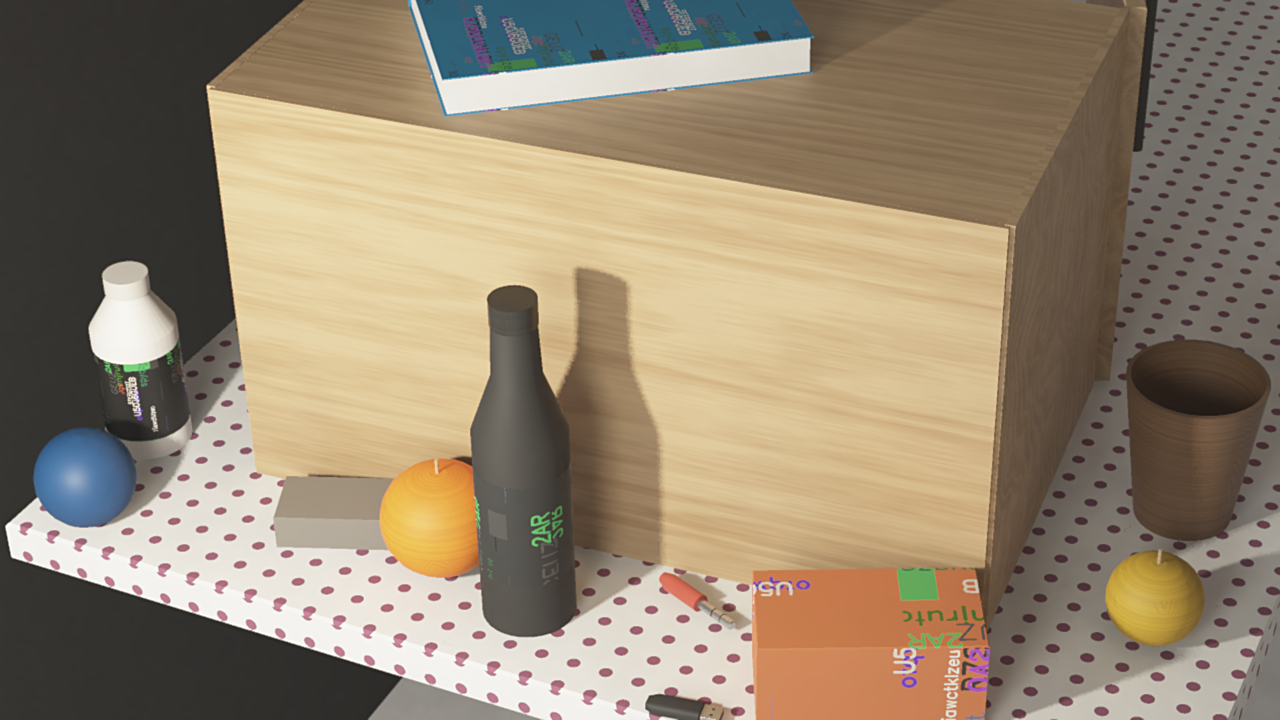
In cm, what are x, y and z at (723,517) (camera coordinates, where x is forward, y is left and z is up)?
(159.4, -5.3, -9.9)

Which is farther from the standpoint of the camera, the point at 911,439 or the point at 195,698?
the point at 195,698

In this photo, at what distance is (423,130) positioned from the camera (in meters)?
1.52

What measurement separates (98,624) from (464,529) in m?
0.72

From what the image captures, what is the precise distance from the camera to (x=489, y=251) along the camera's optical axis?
155.1 centimetres

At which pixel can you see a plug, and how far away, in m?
(682, 708), 1.506 m

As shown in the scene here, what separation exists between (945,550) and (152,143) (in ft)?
2.86

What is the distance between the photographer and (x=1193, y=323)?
1.86m

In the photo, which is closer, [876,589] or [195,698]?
[876,589]

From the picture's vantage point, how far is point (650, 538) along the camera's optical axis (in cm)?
162.6

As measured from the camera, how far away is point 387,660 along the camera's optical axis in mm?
1589

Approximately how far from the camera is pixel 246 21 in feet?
7.22

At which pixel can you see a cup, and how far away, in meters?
[1186, 449], 1.594 meters

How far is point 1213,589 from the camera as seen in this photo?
5.260 feet

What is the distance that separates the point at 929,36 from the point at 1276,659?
1.40 meters

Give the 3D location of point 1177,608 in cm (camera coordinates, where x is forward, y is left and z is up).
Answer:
(152.5, -32.4, -15.0)

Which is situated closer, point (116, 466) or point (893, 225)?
point (893, 225)

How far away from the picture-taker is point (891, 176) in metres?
1.46

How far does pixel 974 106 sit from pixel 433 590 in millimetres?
458
